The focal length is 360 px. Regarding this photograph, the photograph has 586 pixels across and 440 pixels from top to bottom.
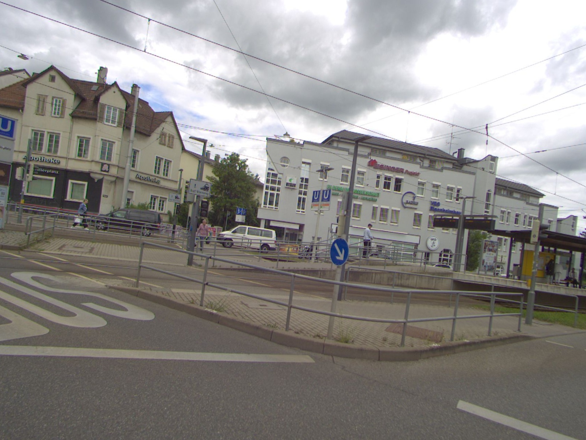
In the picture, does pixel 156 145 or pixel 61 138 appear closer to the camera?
pixel 61 138

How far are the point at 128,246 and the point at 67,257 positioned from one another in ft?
18.0

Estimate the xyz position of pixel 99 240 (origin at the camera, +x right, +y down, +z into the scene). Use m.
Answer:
(-8.72, 0.89, 16.34)

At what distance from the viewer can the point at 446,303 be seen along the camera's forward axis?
12243 millimetres

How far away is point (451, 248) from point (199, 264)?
33.1 metres

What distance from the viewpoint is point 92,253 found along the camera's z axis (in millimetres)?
11686

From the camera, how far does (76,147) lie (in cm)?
3279

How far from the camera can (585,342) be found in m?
8.59

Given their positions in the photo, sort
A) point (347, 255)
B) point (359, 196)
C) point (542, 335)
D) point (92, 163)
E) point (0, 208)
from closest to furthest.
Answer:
point (347, 255) < point (542, 335) < point (0, 208) < point (92, 163) < point (359, 196)

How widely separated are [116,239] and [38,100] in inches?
910

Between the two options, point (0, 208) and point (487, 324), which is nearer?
point (487, 324)

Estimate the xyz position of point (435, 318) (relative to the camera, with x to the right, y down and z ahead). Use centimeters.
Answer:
(346, 231, 867)

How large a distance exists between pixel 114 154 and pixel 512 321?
3335 cm

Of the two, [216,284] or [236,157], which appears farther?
[236,157]

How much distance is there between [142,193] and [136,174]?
1897 mm

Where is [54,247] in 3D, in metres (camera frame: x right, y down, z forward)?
(-7.75, 0.86, 11.81)

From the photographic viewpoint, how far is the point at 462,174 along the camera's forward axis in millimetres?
39299

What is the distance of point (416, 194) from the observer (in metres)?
38.2

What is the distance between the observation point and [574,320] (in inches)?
446

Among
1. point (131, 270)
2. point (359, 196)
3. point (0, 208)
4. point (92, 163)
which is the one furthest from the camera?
point (359, 196)

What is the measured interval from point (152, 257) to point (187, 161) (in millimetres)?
41202

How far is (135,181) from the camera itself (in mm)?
35717

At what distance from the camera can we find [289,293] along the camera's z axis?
9621 mm
